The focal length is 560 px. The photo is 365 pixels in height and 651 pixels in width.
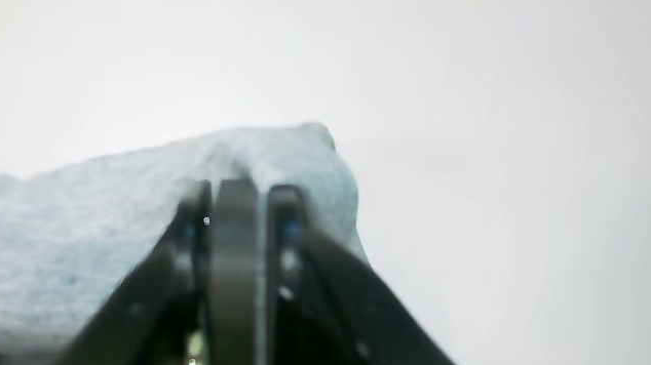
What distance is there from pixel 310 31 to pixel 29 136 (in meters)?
0.13

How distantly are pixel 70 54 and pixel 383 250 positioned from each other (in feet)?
0.52

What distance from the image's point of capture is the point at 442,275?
0.821ft

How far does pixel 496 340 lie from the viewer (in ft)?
0.81

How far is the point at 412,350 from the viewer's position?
74 mm

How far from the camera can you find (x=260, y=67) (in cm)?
25.6

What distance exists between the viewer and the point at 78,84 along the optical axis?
0.774 feet

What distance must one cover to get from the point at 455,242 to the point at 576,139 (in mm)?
80

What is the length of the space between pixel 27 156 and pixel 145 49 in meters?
0.07

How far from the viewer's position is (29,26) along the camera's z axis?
9.35 inches

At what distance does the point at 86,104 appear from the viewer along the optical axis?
234mm

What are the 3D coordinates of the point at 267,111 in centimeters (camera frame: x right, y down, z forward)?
(-2.6, -3.1, 25.2)

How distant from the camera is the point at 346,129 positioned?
25.7 centimetres

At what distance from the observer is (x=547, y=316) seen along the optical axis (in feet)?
0.84

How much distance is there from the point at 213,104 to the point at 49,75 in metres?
0.07

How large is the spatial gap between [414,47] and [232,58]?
0.277 feet

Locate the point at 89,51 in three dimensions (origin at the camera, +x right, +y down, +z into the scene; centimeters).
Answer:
(-10.0, -5.5, 24.0)

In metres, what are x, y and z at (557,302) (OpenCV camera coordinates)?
(0.104, 0.055, 0.258)
